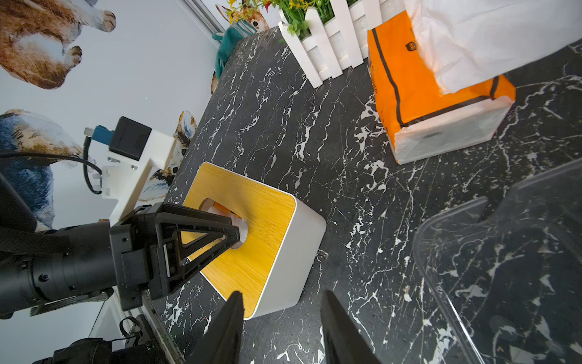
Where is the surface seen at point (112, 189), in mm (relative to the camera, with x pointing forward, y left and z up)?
(184, 154, -4)

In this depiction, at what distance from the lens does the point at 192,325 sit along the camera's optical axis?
368mm

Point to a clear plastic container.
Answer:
[503,268]

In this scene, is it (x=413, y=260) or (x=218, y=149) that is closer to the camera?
(x=413, y=260)

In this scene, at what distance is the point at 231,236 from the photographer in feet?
0.745

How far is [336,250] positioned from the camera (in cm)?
27.0

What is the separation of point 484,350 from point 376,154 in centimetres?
20.7

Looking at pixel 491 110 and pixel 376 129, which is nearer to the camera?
pixel 491 110

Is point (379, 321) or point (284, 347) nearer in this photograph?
point (379, 321)

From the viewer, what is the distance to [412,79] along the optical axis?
8.03 inches

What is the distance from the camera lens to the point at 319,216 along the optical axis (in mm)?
264

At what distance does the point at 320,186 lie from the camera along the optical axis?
314 mm

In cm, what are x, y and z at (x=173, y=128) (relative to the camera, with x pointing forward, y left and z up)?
(63.6, 33.9, 16.2)

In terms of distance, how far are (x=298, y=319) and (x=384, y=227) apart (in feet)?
0.518

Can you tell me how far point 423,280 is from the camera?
210 millimetres

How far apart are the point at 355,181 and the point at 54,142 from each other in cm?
64.3

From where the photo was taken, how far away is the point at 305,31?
299 millimetres

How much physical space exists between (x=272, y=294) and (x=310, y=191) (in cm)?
15.3
